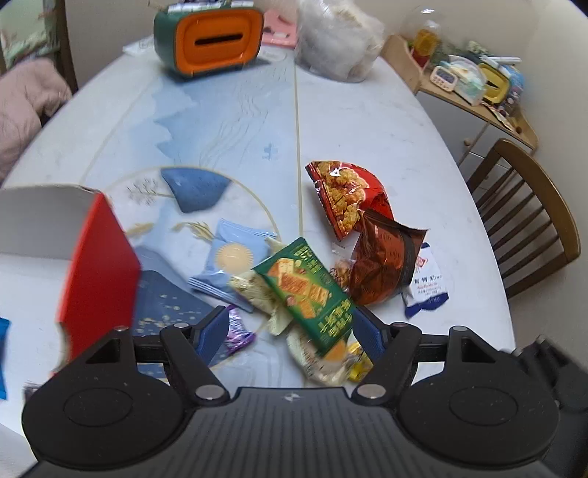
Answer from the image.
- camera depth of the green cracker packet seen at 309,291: 204 mm
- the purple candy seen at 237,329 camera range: 222 mm
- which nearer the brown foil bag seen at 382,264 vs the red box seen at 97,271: the red box
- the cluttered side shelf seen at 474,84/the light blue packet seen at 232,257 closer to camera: the light blue packet
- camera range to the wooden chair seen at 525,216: 659 mm
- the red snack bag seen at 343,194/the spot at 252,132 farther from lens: the spot at 252,132
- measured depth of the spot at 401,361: 72 mm
